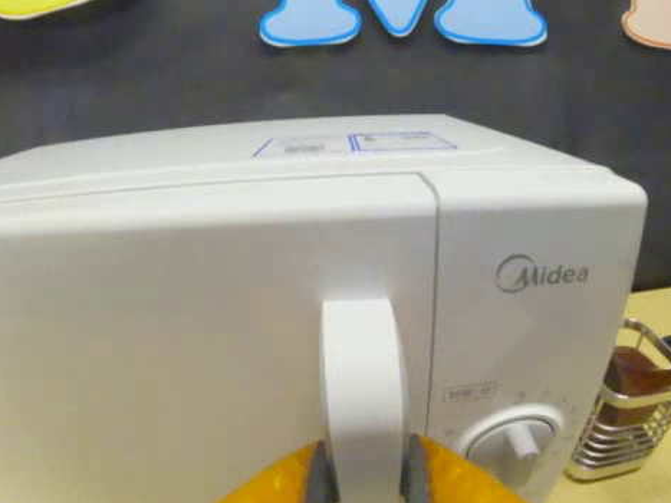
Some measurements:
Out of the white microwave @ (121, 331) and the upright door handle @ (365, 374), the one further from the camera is the white microwave.
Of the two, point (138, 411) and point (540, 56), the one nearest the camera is point (138, 411).
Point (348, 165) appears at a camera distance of 160 mm.
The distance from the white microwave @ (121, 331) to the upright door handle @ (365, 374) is 82 mm.
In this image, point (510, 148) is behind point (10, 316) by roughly 47 mm.
